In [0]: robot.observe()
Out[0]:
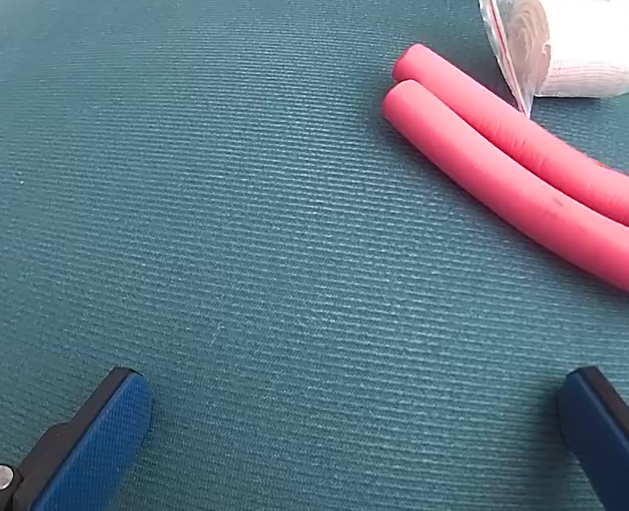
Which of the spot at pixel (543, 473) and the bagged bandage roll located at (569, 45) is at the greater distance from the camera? the bagged bandage roll located at (569, 45)
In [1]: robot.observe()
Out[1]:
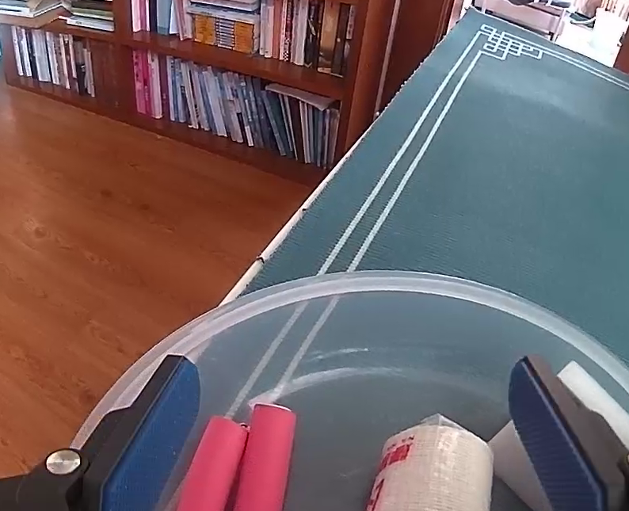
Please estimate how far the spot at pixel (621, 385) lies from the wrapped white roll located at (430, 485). 93 millimeters
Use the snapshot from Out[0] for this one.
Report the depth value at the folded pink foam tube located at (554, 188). 127 millimeters
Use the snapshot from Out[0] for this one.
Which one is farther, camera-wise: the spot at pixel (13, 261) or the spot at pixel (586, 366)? the spot at pixel (13, 261)
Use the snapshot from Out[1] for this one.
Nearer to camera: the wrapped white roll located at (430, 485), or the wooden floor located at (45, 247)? the wrapped white roll
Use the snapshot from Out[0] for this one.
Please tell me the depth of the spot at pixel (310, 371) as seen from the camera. 114 millimeters
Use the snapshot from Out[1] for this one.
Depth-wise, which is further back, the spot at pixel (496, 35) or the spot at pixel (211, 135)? the spot at pixel (211, 135)
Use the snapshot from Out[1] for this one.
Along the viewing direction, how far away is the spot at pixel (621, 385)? 158 millimeters
